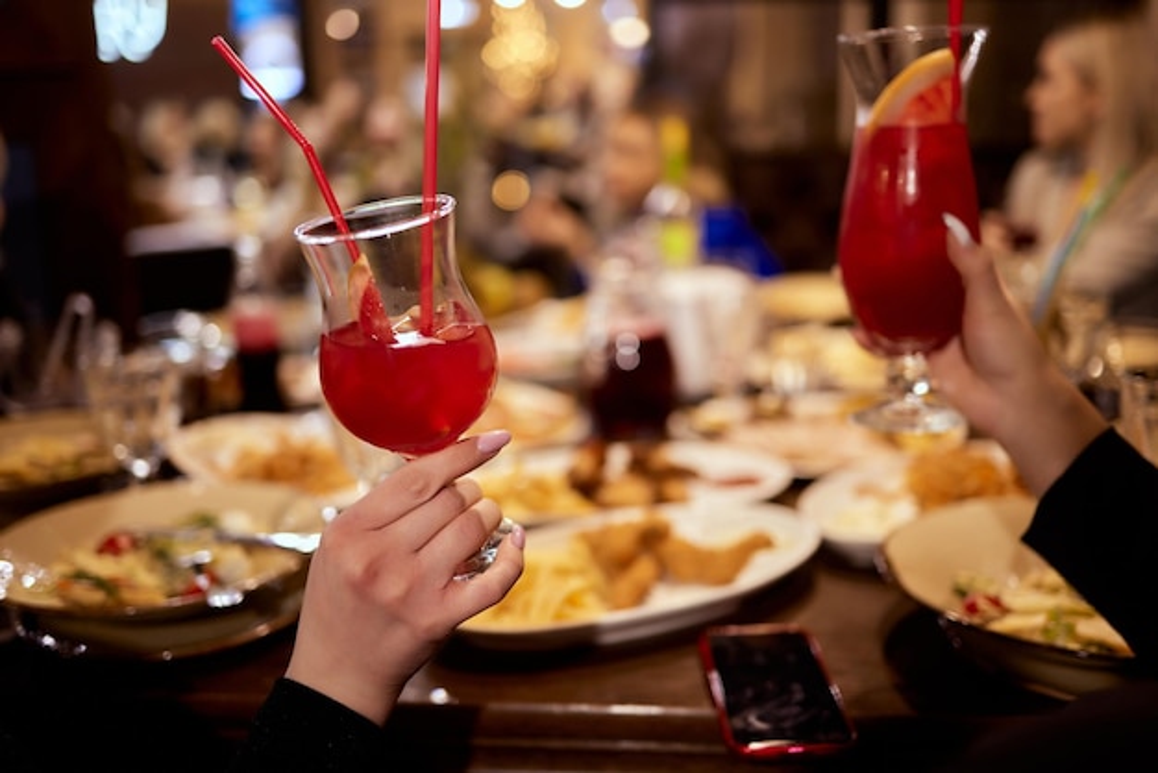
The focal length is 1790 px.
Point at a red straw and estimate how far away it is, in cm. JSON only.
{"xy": [293, 134], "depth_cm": 87.0}
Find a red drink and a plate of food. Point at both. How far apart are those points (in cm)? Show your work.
Red drink: at (905, 233), depth ≈ 100.5 cm
Plate of food: at (640, 574), depth ≈ 112.8 cm
Difference in the image plane ≈ 25.0 cm
Depth difference = 112.8 − 100.5 = 12.3 cm
Distance = √(difference in the image plane² + depth difference²) = √(25.0² + 12.3²) = 27.9 cm
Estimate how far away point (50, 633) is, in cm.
109.9
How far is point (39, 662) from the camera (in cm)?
110.9
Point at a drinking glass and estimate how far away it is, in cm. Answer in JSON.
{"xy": [909, 208], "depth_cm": 100.6}
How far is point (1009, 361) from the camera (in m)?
1.01
